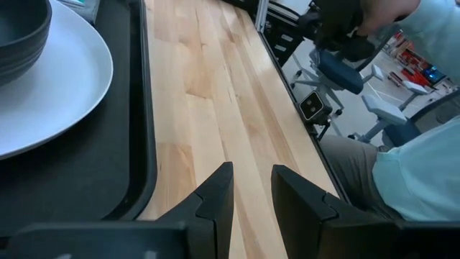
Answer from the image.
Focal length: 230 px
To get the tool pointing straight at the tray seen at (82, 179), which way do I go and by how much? 14.0 centimeters to the left, 5.2 centimeters down.
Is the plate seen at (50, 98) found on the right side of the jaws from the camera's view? No.
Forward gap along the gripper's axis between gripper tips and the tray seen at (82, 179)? 7.6 centimeters.
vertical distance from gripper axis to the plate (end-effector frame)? 0.9 centimeters up.
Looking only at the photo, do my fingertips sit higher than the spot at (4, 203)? Yes.
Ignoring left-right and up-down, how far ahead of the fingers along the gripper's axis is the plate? 12.3 centimeters.
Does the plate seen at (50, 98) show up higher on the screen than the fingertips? Yes.
